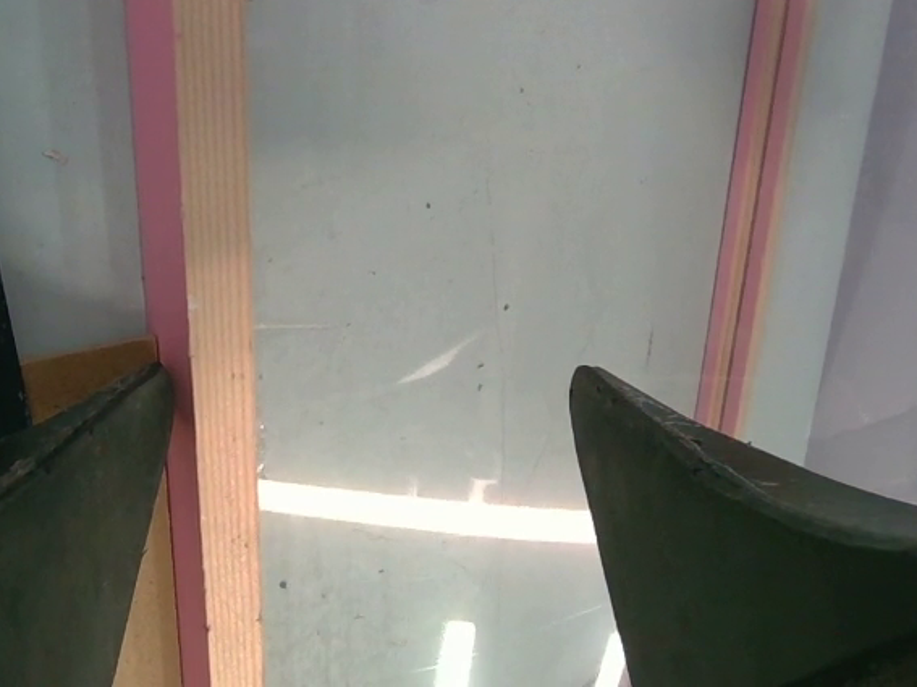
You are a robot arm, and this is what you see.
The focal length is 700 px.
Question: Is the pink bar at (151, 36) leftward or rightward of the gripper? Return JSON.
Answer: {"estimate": "left"}

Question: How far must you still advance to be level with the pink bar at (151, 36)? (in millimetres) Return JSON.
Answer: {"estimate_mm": 42}

